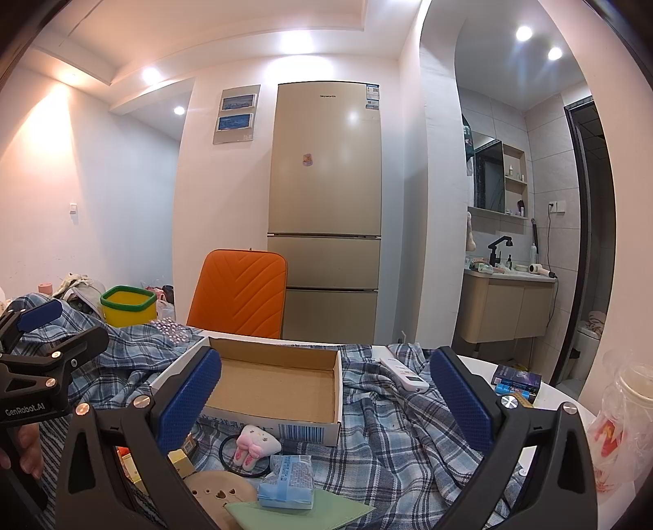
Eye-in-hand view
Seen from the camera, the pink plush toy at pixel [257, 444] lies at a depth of 19.7cm.
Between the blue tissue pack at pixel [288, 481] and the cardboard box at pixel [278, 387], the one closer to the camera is the blue tissue pack.
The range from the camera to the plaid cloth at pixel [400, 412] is 28.9cm.
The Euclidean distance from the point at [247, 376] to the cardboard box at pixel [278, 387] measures 5.8cm.
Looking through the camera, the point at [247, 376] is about 36.5cm away.
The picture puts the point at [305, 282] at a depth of 114.5cm.
